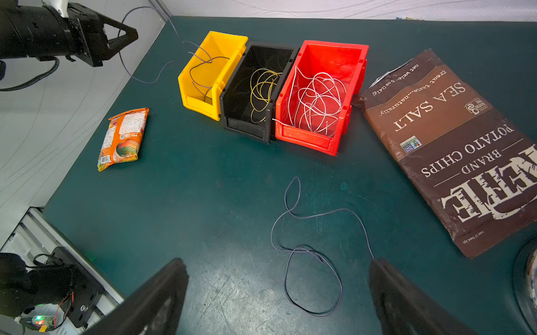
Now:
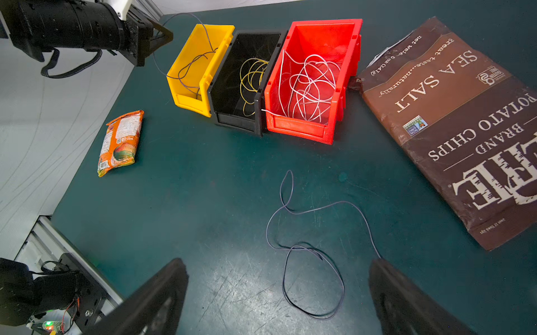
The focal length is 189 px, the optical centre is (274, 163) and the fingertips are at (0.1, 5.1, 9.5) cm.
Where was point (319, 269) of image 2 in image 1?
[319, 270]
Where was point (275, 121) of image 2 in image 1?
[283, 130]
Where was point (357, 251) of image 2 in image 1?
[355, 255]
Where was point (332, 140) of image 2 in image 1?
[336, 152]
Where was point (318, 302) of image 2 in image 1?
[317, 301]
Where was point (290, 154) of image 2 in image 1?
[295, 161]
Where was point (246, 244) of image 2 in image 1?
[249, 245]
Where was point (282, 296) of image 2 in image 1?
[284, 294]
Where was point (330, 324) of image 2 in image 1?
[328, 321]
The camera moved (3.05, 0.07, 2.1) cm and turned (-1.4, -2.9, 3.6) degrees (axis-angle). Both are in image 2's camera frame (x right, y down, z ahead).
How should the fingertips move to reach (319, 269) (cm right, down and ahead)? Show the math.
Match in image 1: (319, 270)
Lens distortion: small
Without the rotation = (319, 270) rotated by (1.4, 2.9, -3.6) degrees = (335, 262)
Parallax in x = 335 − 319 = 16 px
Pixels from centre = 335 − 274 = 61 px
Depth = (focal length × move right − pixels from centre × move ahead) / parallax = (189 × 3.05 − 61 × 2.1) / 16 = (576.45 − 128.1) / 16 = 448.35 / 16 = 28.0 cm
Right of the camera ≈ 6.6 cm
Down from the camera ≈ 14.8 cm
From the fingertips = (right, down, depth) − fingertips = (6.6, 14.8, 28.0) − (0.1, 5.1, 9.5) = (6.5, 9.7, 18.5) cm
Between the fingers? no
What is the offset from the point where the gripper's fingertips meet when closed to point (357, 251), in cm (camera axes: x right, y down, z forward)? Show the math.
Match in image 1: (355, 255)
Lens distortion: small
Without the rotation = (355, 255) rotated by (1.4, 2.9, -3.6) degrees = (371, 246)
Parallax in x = 371 − 357 = 14 px
Pixels from centre = 371 − 274 = 97 px
Depth = (focal length × move right − pixels from centre × move ahead) / parallax = (189 × 3.05 − 97 × 2.1) / 14 = (576.45 − 203.7) / 14 = 372.75 / 14 = 26.6 cm
Right of the camera ≈ 11.6 cm
Down from the camera ≈ 11.6 cm
From the fingertips = (right, down, depth) − fingertips = (11.6, 11.6, 26.6) − (0.1, 5.1, 9.5) = (11.5, 6.5, 17.1) cm
Between the fingers? no
